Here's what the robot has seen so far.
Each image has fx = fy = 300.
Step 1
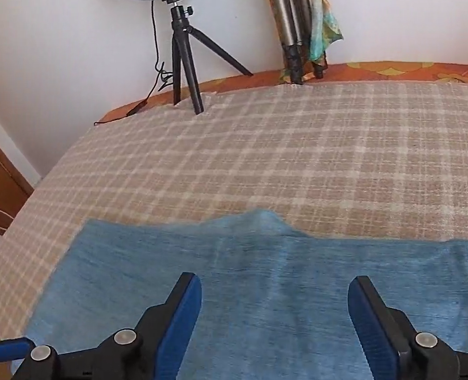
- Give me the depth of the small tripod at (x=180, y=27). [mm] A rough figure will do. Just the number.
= 476
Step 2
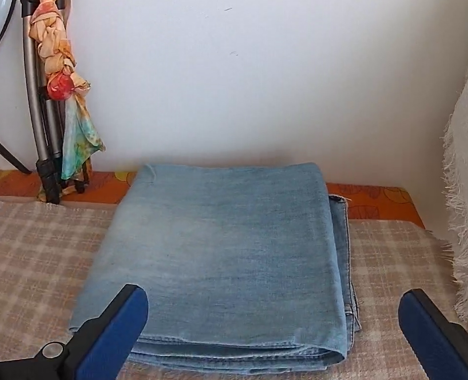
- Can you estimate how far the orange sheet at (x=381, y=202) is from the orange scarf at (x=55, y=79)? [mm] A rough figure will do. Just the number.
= 455
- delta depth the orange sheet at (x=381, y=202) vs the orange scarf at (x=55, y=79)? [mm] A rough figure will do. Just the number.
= 94
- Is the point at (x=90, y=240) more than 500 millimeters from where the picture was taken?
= no
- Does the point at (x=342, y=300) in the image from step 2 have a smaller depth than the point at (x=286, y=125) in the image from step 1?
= yes
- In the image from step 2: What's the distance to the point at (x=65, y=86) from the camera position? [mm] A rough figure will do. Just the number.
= 303
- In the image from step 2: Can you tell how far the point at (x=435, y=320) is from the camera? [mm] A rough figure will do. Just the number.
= 69
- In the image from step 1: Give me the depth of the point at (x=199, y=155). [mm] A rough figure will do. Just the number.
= 423
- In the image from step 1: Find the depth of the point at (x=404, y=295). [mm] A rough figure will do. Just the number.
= 159
